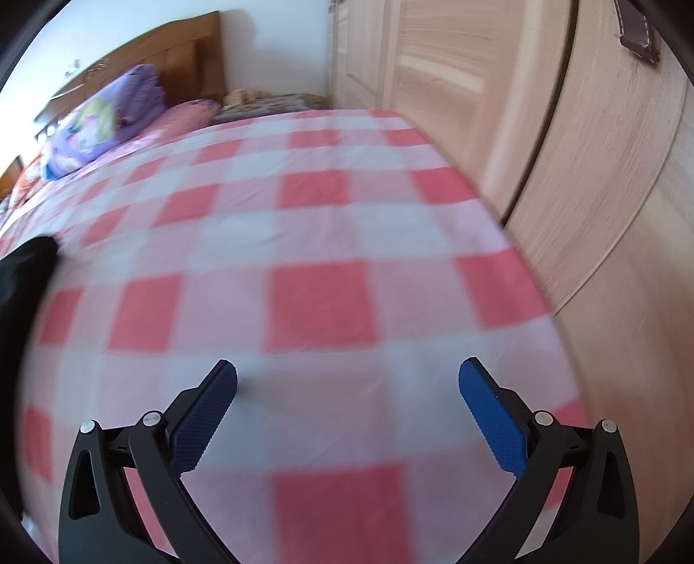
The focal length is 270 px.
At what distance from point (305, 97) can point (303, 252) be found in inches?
59.39

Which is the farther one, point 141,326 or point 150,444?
point 141,326

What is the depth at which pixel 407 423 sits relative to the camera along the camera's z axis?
11.0cm

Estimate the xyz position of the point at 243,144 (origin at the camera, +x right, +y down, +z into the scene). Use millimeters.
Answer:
(-129, -177, 276)

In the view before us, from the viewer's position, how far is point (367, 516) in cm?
8.4

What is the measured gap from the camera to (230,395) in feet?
0.338

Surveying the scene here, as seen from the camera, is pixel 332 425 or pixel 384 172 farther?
pixel 384 172

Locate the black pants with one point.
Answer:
(21, 277)

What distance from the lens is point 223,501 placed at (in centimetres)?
8.2

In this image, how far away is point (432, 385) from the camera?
12.1 centimetres

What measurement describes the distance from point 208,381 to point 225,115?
144.6cm

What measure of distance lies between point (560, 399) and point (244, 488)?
0.568ft

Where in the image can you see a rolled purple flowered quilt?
[108, 116]

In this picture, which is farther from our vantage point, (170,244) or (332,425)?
(170,244)

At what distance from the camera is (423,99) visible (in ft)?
0.916

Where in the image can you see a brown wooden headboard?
(182, 52)

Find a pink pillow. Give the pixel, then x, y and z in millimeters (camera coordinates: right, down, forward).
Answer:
(182, 116), at (-742, -766, 840)

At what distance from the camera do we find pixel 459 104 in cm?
21.3

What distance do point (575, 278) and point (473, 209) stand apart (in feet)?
0.349

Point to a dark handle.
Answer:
(638, 39)

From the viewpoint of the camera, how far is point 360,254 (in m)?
0.169

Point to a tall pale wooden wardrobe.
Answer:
(541,129)

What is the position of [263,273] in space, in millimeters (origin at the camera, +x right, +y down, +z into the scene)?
(-52, -9, 158)
